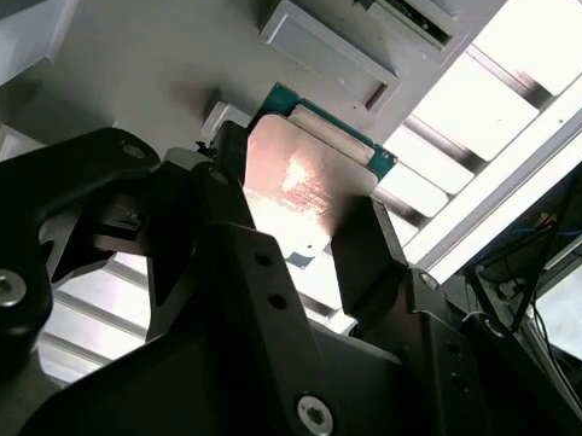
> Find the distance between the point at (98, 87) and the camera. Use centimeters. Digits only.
20.3
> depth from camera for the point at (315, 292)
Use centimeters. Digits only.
28.1
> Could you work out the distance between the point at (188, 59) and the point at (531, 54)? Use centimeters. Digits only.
14.5
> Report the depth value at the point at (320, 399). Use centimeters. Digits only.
6.6
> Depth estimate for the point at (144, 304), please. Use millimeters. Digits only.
284
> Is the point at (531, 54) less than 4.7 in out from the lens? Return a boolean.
false
